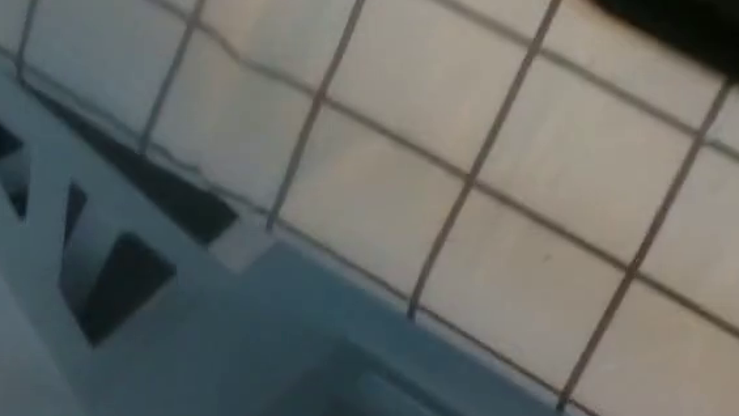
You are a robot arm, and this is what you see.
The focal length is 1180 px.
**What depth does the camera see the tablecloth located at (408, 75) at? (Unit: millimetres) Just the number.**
321

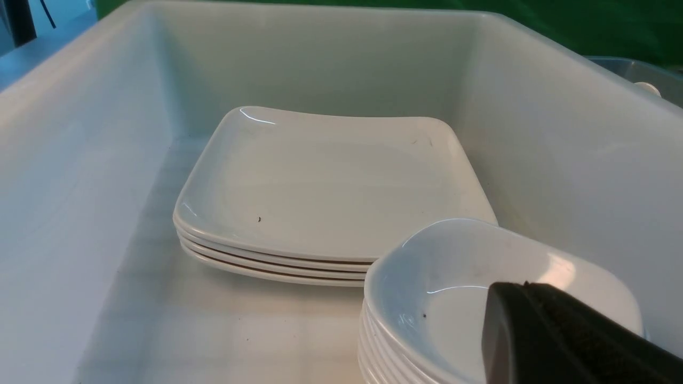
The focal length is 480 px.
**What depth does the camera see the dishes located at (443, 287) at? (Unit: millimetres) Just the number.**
267

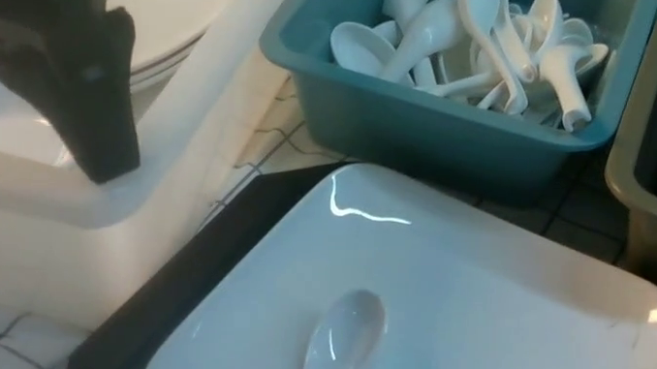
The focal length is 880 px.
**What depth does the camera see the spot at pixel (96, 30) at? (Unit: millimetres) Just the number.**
343

